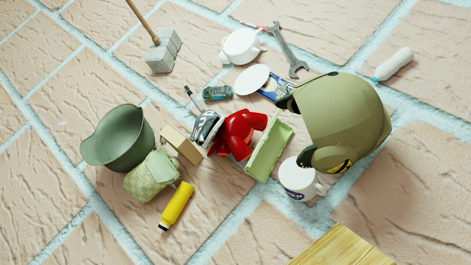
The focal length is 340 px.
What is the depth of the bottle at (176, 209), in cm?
96.8
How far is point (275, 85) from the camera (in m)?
1.058
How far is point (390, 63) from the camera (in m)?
0.946
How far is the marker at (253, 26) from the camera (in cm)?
125.6
